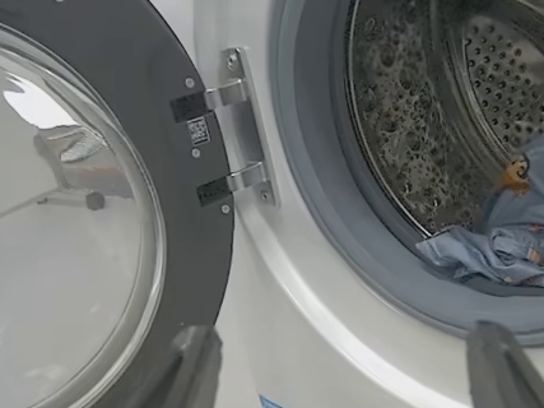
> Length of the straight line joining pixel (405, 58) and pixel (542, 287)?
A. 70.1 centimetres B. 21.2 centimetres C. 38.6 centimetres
C
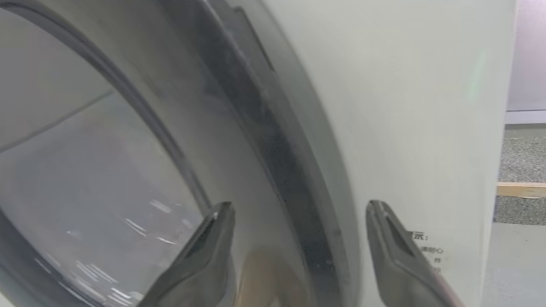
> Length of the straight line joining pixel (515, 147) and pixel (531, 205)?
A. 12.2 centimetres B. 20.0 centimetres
B
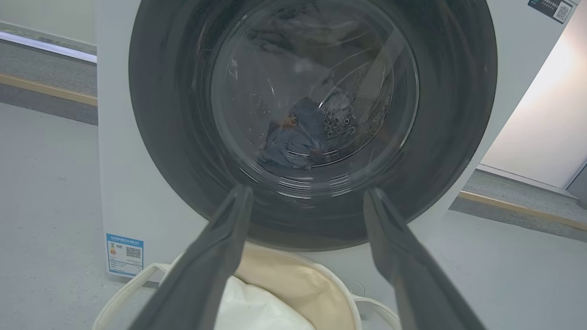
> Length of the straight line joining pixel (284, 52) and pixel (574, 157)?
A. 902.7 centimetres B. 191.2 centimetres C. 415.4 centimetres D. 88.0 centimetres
B
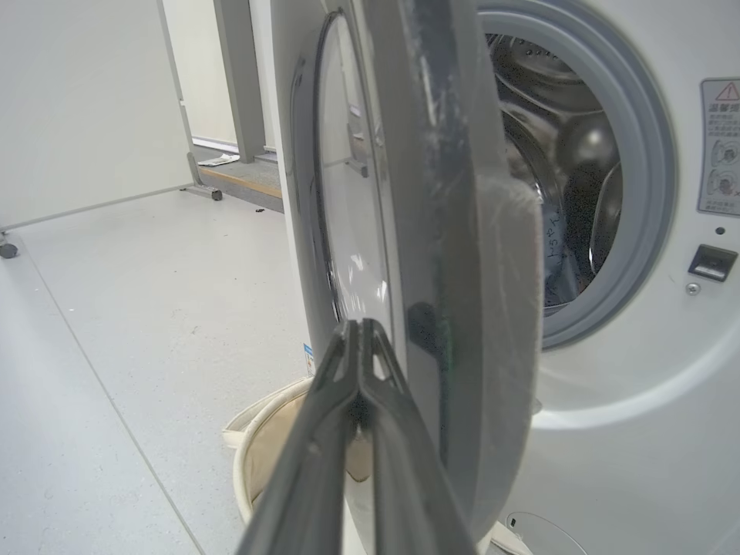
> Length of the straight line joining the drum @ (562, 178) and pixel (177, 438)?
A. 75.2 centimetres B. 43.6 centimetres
A
